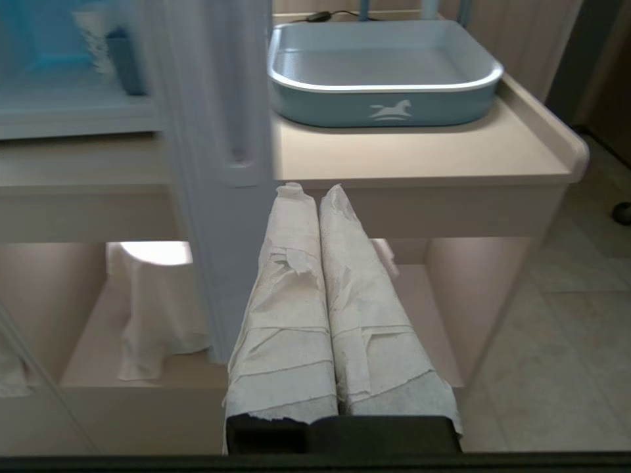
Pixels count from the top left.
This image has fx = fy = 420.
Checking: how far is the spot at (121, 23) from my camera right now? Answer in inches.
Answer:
21.3
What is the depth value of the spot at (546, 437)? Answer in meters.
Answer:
1.213
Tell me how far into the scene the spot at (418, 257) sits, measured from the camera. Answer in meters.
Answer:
1.125
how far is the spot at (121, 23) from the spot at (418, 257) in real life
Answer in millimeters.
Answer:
848
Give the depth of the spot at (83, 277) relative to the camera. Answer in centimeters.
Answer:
93.6
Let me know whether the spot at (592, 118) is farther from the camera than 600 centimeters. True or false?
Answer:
False
